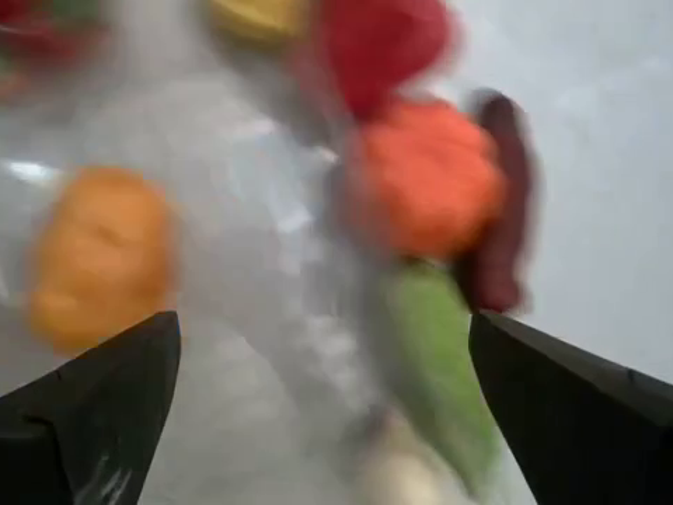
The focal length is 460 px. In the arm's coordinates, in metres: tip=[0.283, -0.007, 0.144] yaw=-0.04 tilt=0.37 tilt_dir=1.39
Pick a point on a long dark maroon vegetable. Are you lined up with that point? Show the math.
Long dark maroon vegetable: pixel (488, 272)
Spot straight below the gripper: (284, 291)
Gap right in the image ≈ 0.106 m
Gap up in the image ≈ 0.012 m
Image right, in the arm's axes = (cos(yaw), sin(yaw)) = (cos(-0.04), sin(-0.04)) = (0.999, -0.040)
Image up, in the arm's axes = (-sin(yaw), cos(yaw)) = (0.040, 0.999)
Move = gap right · image right + gap up · image up = 0.106 · (0.999, -0.040) + 0.012 · (0.040, 0.999) = (0.106, 0.008) m
Target = tip + move = (0.283, -0.007) + (0.106, 0.008) = (0.389, 0.001) m
Length of the move = √(0.106² + 0.008²) = 0.106 m
Lined up (within 0.02 m)? 0.106 ≥ 0.02, so no
